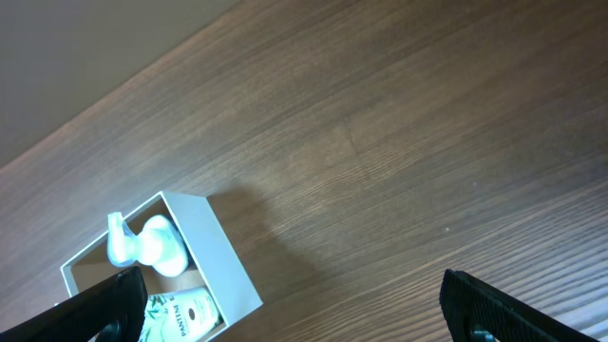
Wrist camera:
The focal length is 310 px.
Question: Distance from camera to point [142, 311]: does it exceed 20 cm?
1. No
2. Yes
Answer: 1

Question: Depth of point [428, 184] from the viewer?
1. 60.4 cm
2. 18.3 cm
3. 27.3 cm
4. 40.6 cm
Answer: 4

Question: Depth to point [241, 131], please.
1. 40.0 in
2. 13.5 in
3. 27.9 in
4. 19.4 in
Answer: 4

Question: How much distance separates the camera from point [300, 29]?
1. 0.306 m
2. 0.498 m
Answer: 2

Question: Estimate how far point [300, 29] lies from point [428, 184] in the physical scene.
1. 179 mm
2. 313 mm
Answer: 2

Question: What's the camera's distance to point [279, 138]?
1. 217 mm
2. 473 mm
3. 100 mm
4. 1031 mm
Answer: 2

